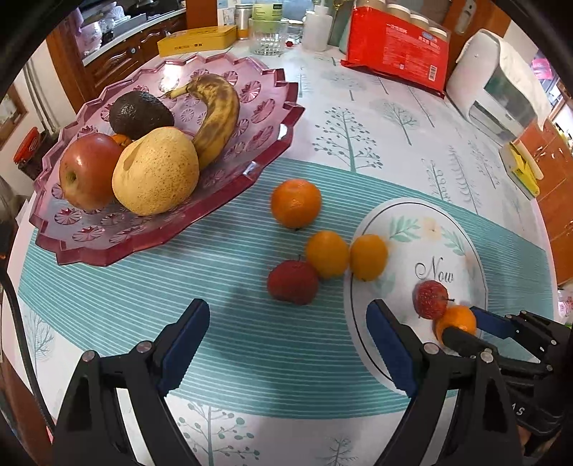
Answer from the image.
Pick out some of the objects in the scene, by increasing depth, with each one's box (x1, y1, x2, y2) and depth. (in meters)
- yellow pear: [112, 127, 199, 215], 0.117 m
- dark red fruit: [267, 260, 319, 305], 0.141 m
- dark red fruit: [413, 280, 449, 320], 0.148 m
- dark avocado: [109, 91, 174, 140], 0.158 m
- pink glass fruit bowl: [30, 53, 304, 266], 0.168 m
- brown spotted banana: [165, 73, 240, 170], 0.170 m

